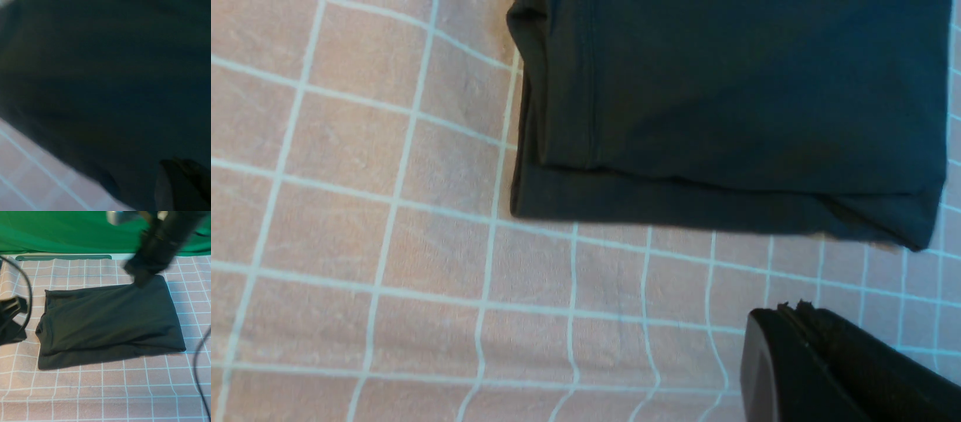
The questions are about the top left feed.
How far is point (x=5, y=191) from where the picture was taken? Relative to the camera, point (x=5, y=191) sits at a depth of 30.1 cm.
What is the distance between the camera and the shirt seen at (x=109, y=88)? In camera coordinates, the shirt seen at (x=109, y=88) has a depth of 28.9 cm.
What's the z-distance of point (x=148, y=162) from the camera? The camera sees point (x=148, y=162) at a depth of 28.0 cm.
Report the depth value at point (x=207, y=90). The picture puts point (x=207, y=90) at a depth of 27.9 cm.
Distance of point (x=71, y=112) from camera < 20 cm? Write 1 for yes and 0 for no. 0
